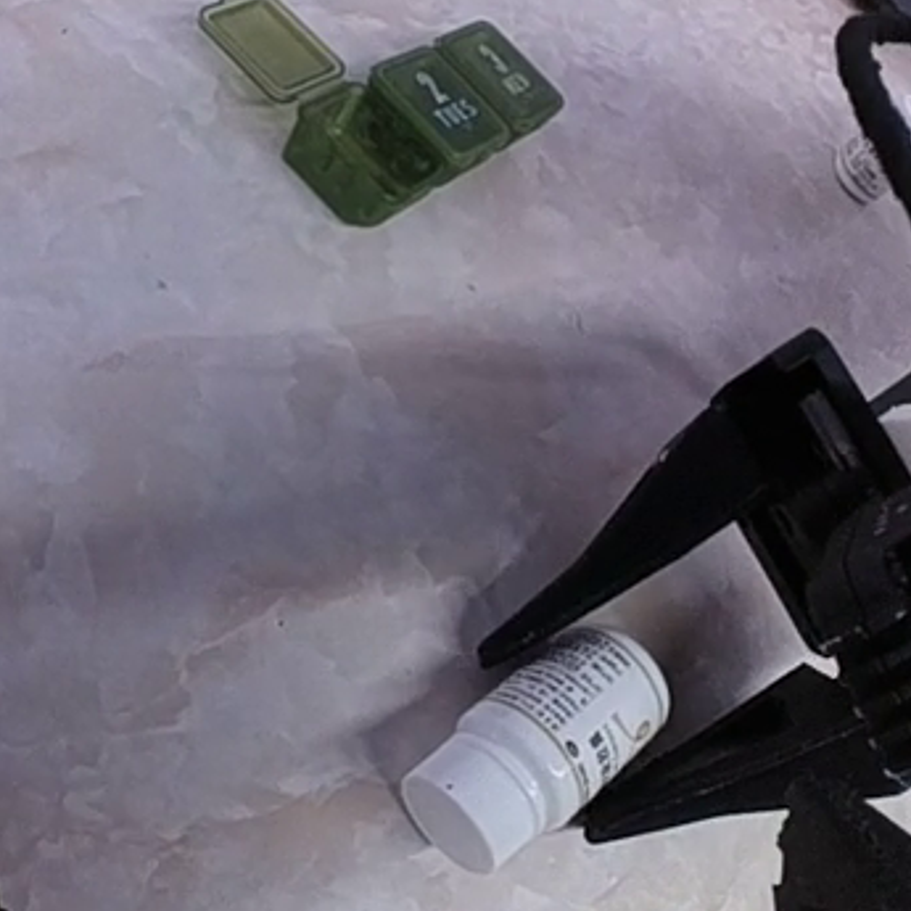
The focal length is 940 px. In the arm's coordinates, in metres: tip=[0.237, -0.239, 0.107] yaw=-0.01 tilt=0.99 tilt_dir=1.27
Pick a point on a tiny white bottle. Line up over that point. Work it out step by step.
Tiny white bottle: at (550, 735)
Where the gripper would land: (193, 844)
Error right in the image ≈ 0.067 m
Error up in the image ≈ 0.022 m
Image right, in the arm's axes = (cos(yaw), sin(yaw)) = (cos(-0.01), sin(-0.01)) = (1.000, -0.010)
Image up, in the arm's axes = (-sin(yaw), cos(yaw)) = (0.010, 1.000)
Move = error right × image right + error up × image up = 0.067 × (1.000, -0.010) + 0.022 × (0.010, 1.000) = (0.067, 0.021) m
Goal = tip + move = (0.237, -0.239) + (0.067, 0.021) = (0.304, -0.218) m
Length of the move = √(0.067² + 0.021²) = 0.070 m
Lined up before the move (within 0.02 m)? 0.070 ≥ 0.02, so no
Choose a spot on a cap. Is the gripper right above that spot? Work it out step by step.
Cap: at (468, 798)
Where the gripper would land: (193, 844)
Error right in the image ≈ 0.049 m
Error up in the image ≈ 0.009 m
Image right, in the arm's axes = (cos(yaw), sin(yaw)) = (cos(-0.01), sin(-0.01)) = (1.000, -0.010)
Image up, in the arm's axes = (-sin(yaw), cos(yaw)) = (0.010, 1.000)
Move = error right × image right + error up × image up = 0.049 × (1.000, -0.010) + 0.009 × (0.010, 1.000) = (0.049, 0.009) m
Goal = tip + move = (0.237, -0.239) + (0.049, 0.009) = (0.286, -0.230) m
Length of the move = √(0.049² + 0.009²) = 0.050 m
Lined up (within 0.02 m)? 0.050 ≥ 0.02, so no
